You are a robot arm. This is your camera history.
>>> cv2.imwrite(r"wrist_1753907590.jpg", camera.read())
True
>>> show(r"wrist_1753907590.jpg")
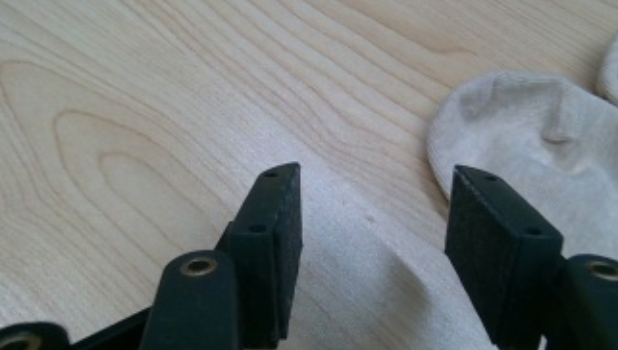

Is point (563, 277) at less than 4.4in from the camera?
Yes
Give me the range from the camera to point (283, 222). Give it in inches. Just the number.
3.2
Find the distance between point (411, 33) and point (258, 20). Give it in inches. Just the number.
2.4
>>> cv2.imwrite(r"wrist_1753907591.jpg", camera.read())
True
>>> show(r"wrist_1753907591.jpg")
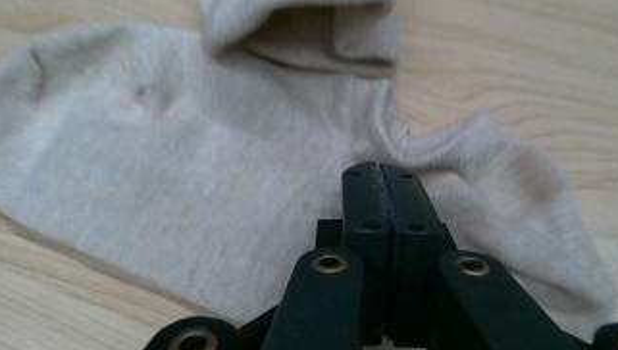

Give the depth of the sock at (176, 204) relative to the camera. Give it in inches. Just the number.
4.7
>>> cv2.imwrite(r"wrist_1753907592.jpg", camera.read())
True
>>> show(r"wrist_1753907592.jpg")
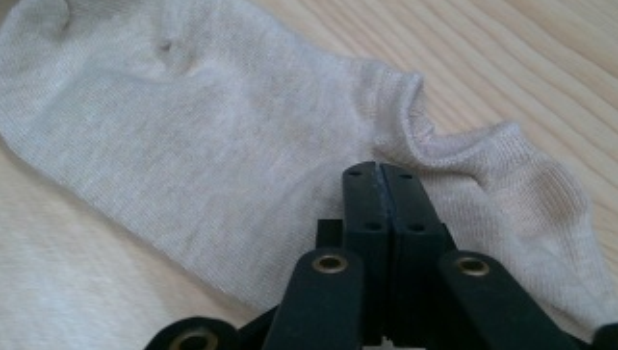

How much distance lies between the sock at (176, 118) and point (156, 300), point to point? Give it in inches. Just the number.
1.7
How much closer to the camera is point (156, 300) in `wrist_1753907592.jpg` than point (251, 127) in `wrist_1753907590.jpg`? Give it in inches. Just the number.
1.5
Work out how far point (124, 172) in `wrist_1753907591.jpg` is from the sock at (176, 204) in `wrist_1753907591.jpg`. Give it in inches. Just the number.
0.8
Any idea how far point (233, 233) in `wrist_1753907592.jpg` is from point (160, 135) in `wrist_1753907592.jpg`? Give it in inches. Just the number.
1.2
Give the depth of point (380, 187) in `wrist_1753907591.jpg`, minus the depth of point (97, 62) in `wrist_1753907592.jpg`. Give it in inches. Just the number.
-1.5
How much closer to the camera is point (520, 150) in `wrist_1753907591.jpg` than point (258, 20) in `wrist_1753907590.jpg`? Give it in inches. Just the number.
2.3
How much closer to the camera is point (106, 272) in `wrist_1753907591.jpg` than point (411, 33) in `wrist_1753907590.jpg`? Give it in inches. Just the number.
2.2
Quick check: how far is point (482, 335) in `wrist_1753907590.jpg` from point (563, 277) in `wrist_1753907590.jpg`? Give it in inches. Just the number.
2.0
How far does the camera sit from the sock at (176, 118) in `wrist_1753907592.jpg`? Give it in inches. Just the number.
4.1
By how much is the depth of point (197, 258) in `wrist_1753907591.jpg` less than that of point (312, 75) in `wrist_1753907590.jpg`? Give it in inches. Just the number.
1.8
